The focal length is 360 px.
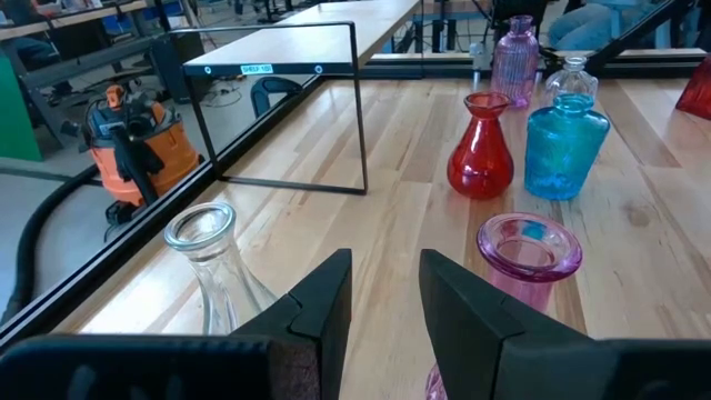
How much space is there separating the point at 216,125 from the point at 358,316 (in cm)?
292.8

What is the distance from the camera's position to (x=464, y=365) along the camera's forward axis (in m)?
0.074

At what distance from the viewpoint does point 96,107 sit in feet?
5.426

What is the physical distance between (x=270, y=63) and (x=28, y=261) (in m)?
1.994

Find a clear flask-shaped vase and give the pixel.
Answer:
[212, 267]

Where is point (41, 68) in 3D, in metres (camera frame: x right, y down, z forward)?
(-2.482, -1.057, 2.794)

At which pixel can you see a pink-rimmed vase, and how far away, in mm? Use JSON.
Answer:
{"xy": [530, 250], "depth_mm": 129}

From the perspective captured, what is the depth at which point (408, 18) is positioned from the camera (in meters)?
0.534

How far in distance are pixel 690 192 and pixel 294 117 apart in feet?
1.759

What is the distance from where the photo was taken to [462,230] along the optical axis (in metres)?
0.349

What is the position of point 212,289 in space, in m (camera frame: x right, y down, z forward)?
(-0.076, 0.045, 0.188)

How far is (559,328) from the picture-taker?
0.204 ft

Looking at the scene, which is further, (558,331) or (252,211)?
(252,211)

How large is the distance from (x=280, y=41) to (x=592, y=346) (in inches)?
17.86

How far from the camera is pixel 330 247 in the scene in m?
0.348

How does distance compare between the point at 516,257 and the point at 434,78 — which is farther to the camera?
the point at 434,78

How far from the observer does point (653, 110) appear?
51.6 cm

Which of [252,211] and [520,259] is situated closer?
[520,259]

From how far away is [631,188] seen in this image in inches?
14.80
